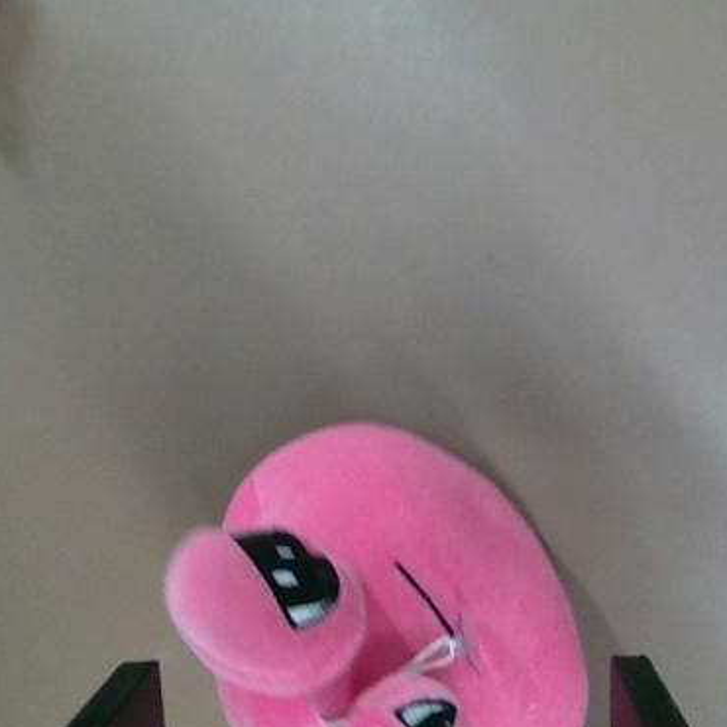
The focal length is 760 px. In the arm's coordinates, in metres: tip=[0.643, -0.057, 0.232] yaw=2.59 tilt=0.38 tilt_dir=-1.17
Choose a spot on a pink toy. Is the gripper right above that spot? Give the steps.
Pink toy: at (403, 635)
Where the gripper would land: (518, 579)
Error right in the picture ≈ -0.031 m
Error up in the picture ≈ -0.013 m
Picture right, in the arm's axes = (cos(yaw), sin(yaw)) = (cos(2.59), sin(2.59)) = (-0.852, 0.524)
Picture up, in the arm's axes = (-sin(yaw), cos(yaw)) = (-0.524, -0.852)
Move = error right × picture right + error up × picture up = -0.031 × (-0.852, 0.524) + (-0.013) × (-0.524, -0.852) = (0.033, -0.005) m
Target = tip + move = (0.643, -0.057) + (0.033, -0.005) = (0.676, -0.062) m
Length of the move = √(0.033² + (-0.005)²) = 0.033 m
Lined up (within 0.02 m)? 0.033 ≥ 0.02, so no
